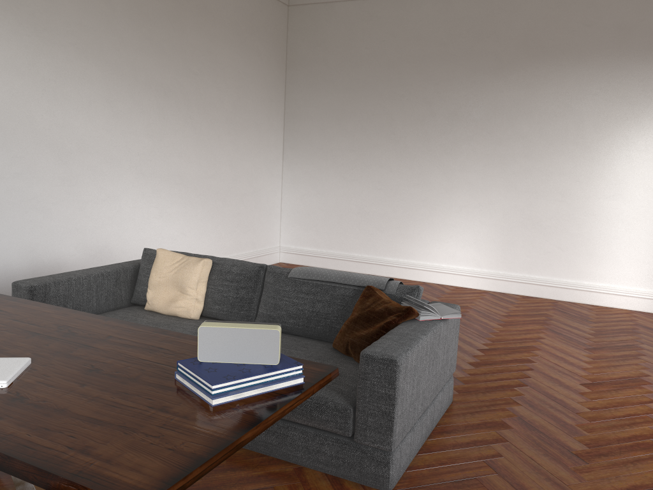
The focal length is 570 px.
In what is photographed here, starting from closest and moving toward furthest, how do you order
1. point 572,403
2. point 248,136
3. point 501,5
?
1. point 572,403
2. point 501,5
3. point 248,136

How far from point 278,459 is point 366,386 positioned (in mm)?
657

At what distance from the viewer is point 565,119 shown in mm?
6583

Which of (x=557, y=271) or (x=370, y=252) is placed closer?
(x=557, y=271)

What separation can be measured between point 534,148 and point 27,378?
6.26m

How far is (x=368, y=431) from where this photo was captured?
103 inches

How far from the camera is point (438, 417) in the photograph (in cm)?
336

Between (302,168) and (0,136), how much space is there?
437cm

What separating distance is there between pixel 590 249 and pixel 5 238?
19.9 ft

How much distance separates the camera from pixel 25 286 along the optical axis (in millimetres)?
3569

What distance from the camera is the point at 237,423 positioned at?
159cm

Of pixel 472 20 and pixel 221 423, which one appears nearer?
pixel 221 423

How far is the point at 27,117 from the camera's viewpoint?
4.59m

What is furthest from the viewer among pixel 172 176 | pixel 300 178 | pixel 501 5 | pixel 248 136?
pixel 300 178

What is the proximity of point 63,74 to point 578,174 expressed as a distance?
551 centimetres

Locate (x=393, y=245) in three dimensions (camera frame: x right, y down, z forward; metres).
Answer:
(0.92, -0.16, 7.70)

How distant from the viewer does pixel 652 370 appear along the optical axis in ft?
14.7

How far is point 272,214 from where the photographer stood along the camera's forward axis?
323 inches

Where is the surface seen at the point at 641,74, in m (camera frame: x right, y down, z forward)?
(3.45, -2.01, 6.20)

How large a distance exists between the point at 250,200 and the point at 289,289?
4.11 meters

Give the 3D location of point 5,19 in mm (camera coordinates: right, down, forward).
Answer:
(-2462, -1823, 4336)

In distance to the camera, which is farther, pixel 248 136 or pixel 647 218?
pixel 248 136

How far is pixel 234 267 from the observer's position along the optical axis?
3.99m
